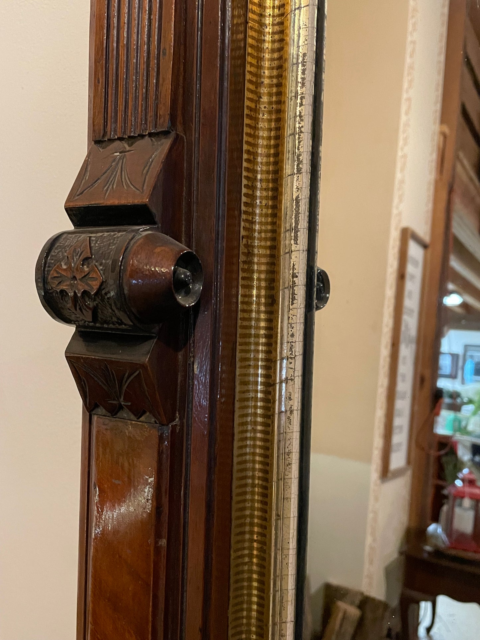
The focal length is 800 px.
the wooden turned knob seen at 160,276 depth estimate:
45.1cm
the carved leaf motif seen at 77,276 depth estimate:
48.4cm
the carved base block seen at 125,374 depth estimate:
48.4cm
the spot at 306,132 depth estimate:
48.9cm
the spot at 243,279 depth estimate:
49.8cm
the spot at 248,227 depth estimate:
49.7cm
